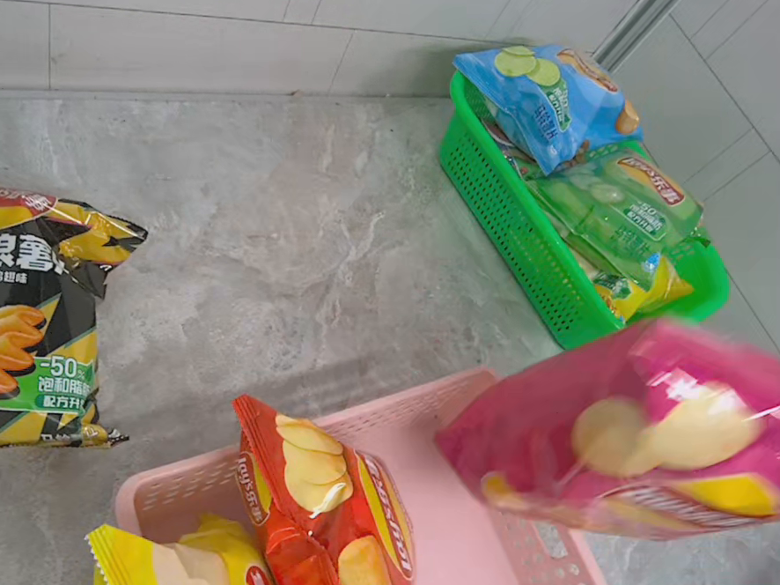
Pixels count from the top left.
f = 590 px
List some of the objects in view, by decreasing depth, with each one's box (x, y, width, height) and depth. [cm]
- green plastic basket: [440, 73, 291, 276]; 66.1 cm
- yellow chip bag: [571, 249, 124, 73]; 64.0 cm
- blue chip bag: [455, 46, 186, 128]; 63.8 cm

